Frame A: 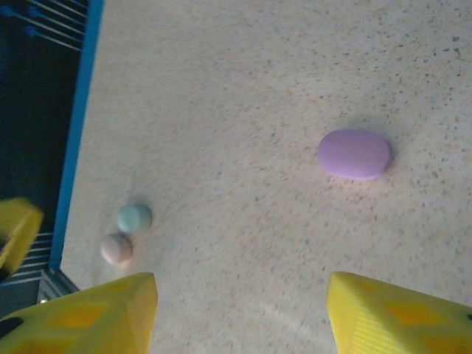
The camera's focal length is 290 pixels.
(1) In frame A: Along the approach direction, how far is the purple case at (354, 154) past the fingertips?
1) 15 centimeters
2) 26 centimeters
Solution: 1
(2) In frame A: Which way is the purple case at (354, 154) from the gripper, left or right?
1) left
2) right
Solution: 2
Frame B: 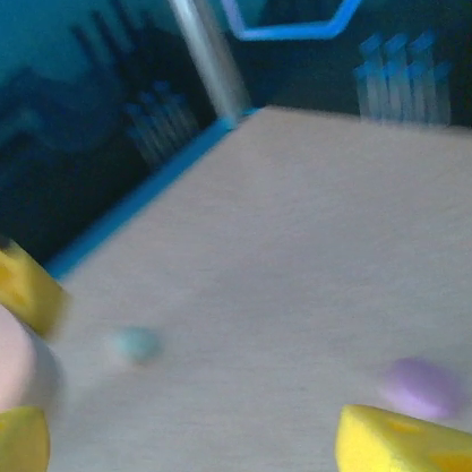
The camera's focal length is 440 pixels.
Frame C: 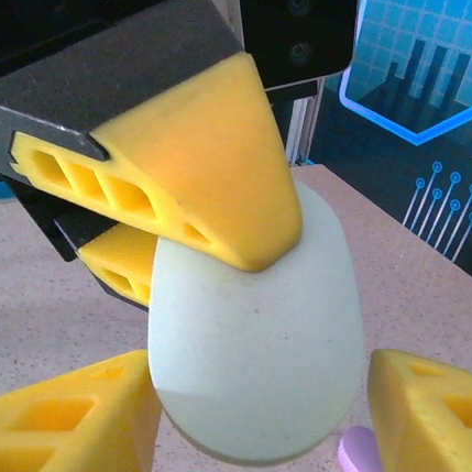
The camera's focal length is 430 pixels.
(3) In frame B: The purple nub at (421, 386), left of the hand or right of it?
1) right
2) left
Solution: 1
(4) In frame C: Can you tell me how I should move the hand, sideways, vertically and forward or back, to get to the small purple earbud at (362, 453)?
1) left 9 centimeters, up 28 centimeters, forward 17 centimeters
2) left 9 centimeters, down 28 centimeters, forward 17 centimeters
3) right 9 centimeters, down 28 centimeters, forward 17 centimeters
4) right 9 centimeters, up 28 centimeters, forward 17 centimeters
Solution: 3
